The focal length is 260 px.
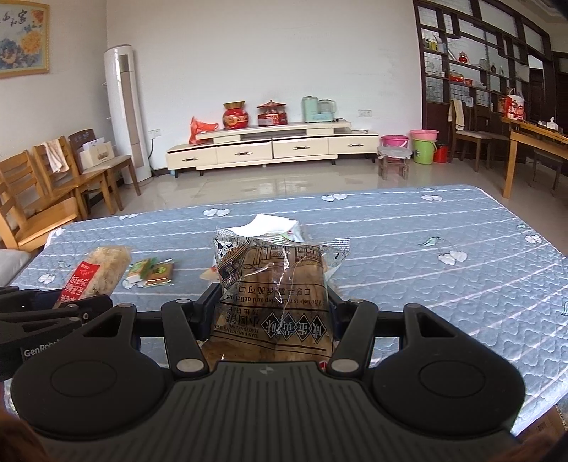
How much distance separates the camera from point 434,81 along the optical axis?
8.519 ft

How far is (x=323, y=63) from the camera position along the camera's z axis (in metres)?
2.564

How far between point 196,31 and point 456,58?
332.2cm

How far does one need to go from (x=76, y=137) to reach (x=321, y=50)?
8.793ft

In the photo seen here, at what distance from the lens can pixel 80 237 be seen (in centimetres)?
56.0

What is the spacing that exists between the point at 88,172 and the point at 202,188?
1105mm

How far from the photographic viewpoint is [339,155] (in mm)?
3007

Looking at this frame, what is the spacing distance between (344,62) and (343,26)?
47.5cm

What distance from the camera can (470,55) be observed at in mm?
2340

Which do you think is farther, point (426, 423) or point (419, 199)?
point (419, 199)

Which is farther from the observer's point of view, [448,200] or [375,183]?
[375,183]

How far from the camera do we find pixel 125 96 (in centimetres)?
238.6

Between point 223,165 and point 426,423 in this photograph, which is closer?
point 426,423

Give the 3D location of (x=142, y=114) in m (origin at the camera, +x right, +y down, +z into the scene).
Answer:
(-1.583, -1.392, 2.729)

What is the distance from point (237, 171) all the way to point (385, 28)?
254.8cm

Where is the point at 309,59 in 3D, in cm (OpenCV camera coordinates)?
(38.2, -190.1, 254.5)

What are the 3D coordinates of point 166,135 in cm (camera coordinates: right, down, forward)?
(-127.4, -112.3, 285.8)

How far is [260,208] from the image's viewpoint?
608 mm

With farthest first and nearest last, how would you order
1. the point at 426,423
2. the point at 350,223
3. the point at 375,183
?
the point at 375,183 > the point at 350,223 > the point at 426,423

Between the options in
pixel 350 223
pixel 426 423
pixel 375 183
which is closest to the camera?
pixel 426 423

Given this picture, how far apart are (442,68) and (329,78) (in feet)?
5.375

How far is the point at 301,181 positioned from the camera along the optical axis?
2.451 m

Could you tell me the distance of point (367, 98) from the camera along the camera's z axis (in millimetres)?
2742
